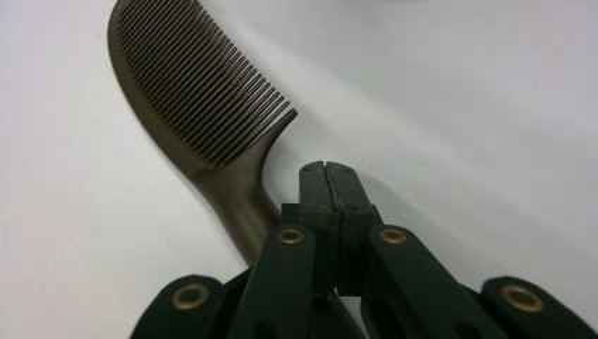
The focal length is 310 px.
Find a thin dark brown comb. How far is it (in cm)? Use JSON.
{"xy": [216, 105], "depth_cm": 10.0}
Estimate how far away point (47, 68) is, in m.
0.147
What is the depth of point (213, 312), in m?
0.049
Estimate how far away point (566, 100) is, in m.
0.113
